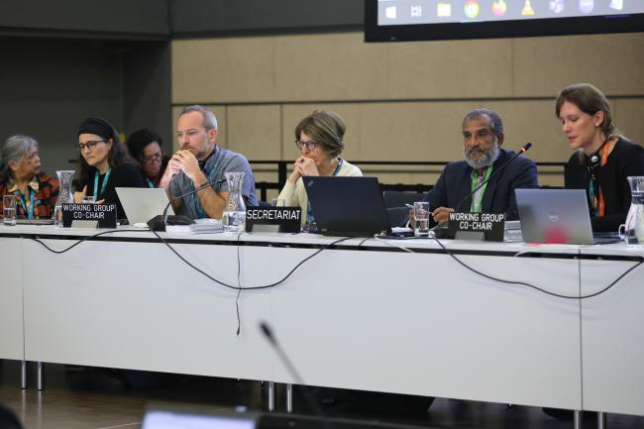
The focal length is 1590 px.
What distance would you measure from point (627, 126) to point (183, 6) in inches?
170

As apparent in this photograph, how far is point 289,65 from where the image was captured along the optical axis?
13.6m

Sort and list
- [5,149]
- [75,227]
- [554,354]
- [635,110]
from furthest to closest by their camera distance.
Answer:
[635,110]
[5,149]
[75,227]
[554,354]

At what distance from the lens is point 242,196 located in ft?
21.8

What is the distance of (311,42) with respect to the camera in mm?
13498

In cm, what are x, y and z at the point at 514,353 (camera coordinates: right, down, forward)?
(62, 45, 513)

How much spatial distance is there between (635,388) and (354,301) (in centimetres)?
107

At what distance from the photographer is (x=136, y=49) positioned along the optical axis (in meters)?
14.9

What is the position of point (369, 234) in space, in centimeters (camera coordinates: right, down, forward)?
(16, 7, 557)

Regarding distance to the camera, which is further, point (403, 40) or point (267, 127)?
point (267, 127)

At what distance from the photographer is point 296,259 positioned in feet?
18.5

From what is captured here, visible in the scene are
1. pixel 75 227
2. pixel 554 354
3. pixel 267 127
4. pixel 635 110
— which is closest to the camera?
pixel 554 354

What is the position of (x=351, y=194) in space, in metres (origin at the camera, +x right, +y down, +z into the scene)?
(0.10, -0.07, 5.44)

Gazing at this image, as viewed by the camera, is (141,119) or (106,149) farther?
(141,119)

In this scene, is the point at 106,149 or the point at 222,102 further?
the point at 222,102

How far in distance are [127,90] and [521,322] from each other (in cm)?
1063

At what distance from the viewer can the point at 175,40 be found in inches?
562

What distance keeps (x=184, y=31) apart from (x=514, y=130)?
134 inches

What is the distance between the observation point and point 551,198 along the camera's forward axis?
5.08 metres

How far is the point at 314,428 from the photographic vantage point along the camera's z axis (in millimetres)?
2132

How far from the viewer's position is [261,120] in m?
13.9

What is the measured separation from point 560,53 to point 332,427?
1022cm

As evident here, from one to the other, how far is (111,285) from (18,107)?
9.07 metres
